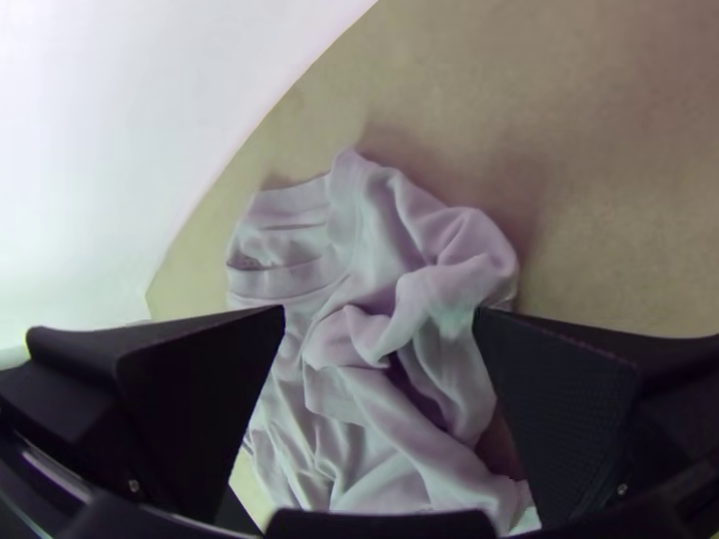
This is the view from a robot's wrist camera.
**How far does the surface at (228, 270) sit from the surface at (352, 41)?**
176 mm

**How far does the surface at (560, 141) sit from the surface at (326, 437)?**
230 mm

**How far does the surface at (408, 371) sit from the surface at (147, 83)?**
230 mm

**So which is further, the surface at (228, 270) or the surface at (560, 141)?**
the surface at (228, 270)

